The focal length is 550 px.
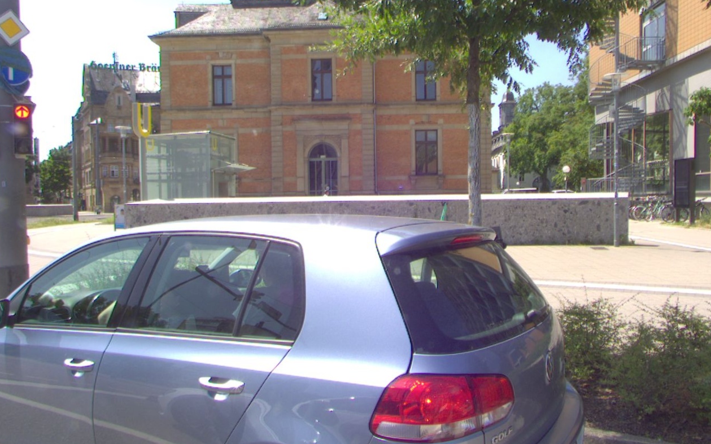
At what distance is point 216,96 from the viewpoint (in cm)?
3399

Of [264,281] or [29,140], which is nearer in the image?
[264,281]

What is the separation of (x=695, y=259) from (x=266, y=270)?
11300 millimetres

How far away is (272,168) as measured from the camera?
110 feet

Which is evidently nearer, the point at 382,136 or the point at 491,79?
the point at 491,79

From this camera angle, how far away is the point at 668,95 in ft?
92.8

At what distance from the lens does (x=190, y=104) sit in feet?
111

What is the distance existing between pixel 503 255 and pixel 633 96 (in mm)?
34257

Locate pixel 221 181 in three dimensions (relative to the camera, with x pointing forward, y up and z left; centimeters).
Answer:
(2560, 179, 621)

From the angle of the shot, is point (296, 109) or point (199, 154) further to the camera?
point (296, 109)

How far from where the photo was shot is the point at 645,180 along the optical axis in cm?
2828

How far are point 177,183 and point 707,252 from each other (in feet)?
66.2

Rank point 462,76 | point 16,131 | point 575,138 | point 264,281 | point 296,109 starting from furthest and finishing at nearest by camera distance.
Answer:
point 575,138
point 296,109
point 16,131
point 462,76
point 264,281

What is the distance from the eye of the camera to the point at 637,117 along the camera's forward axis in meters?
29.2

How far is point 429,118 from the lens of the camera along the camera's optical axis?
32917 millimetres

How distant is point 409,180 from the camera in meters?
33.2

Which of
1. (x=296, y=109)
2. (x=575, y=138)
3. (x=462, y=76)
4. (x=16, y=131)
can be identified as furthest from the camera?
(x=575, y=138)

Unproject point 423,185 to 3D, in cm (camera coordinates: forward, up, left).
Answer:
(3316, 212, -404)

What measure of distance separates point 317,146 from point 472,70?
113 ft

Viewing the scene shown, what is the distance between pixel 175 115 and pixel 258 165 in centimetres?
589

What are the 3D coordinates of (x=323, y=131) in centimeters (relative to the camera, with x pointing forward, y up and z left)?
(3244, 515, 185)

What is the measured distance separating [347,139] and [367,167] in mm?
1994

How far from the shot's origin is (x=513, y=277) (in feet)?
8.34
